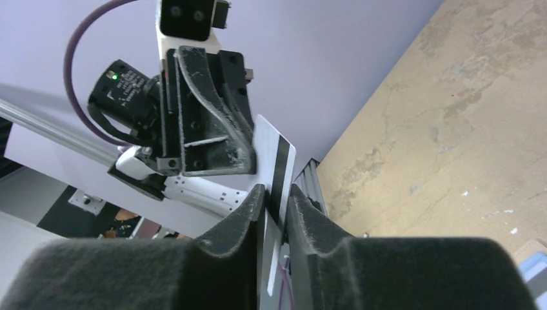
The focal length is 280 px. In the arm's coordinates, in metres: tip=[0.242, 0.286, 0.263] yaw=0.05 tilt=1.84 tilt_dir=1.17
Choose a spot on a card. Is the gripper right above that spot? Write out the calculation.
Card: at (274, 165)
Where the gripper would land: below the image
Offset right in the image ≈ 0.015 m
Offset up in the image ≈ -0.008 m, after correcting for the viewing angle (in raw pixels, the point is above the landing spot)
Image right, in the arm's axes = (cos(yaw), sin(yaw)) = (cos(0.05), sin(0.05)) = (0.999, 0.050)
Image up, in the arm's axes = (-sin(yaw), cos(yaw)) = (-0.050, 0.999)
Move = offset right × image right + offset up × image up = 0.015 × (0.999, 0.050) + (-0.008) × (-0.050, 0.999) = (0.015, -0.007) m
New position = tip + move = (0.242, 0.286) + (0.015, -0.007) = (0.257, 0.279) m
Length of the move = √(0.015² + (-0.007)²) = 0.017 m
Lined up (within 0.02 m)? 0.017 < 0.02, so yes
